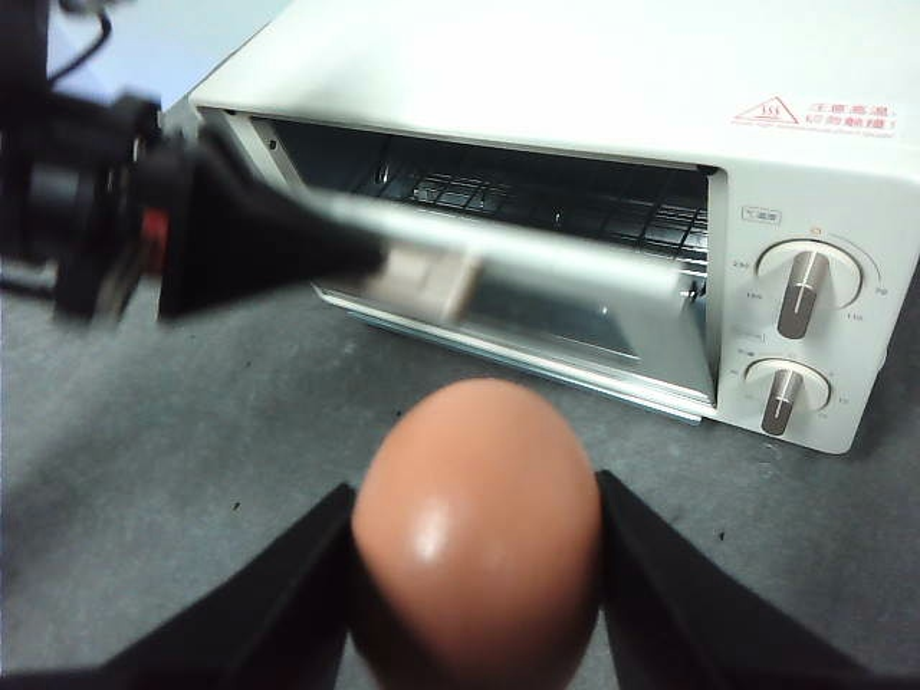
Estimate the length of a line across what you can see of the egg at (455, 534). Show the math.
True size ≈ 3.8 cm
Edges: (354, 534), (600, 534)
Size in pixels = 600 - 354 = 246 px
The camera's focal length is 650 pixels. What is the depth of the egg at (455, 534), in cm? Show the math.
Depth = focal length × true size / size in pixels = 650 × 3.8 / 246 = 10.0 cm
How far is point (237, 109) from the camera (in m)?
0.344
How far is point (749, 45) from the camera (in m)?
0.255
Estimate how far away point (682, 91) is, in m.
0.248
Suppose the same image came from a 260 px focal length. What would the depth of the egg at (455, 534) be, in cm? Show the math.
Depth = focal length × true size / size in pixels = 260 × 3.8 / 246 = 4.0 cm
